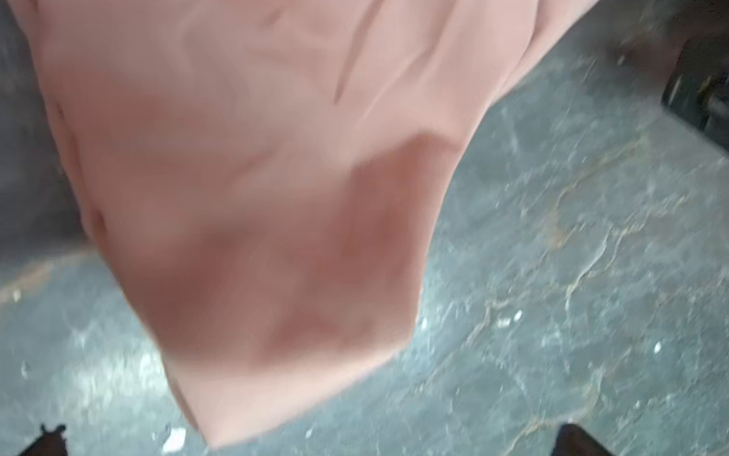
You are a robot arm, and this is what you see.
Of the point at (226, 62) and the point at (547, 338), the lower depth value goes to the point at (226, 62).
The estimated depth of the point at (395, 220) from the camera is 0.160 metres.
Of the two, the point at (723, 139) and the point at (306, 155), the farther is the point at (723, 139).
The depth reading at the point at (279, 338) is 0.141 metres.
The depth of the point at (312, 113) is 0.152 metres.
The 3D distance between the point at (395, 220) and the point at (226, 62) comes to 0.070 metres.
